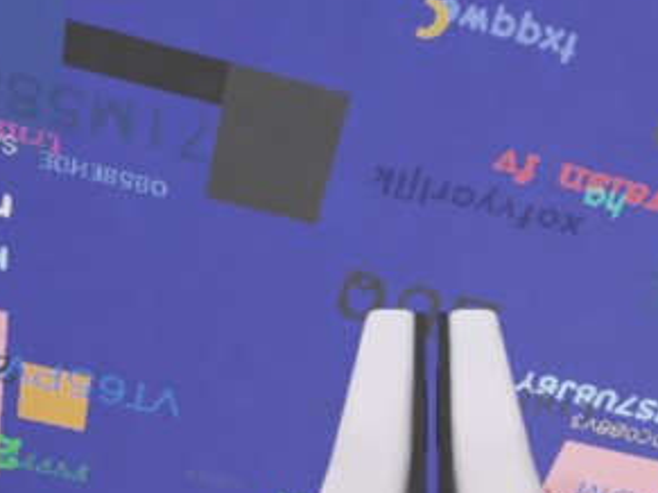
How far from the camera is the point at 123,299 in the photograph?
0.160 meters

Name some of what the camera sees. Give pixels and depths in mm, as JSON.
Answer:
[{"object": "box", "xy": [561, 120], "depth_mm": 134}]

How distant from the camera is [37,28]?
135 mm

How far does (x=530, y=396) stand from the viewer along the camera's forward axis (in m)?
0.163

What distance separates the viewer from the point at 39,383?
172 mm
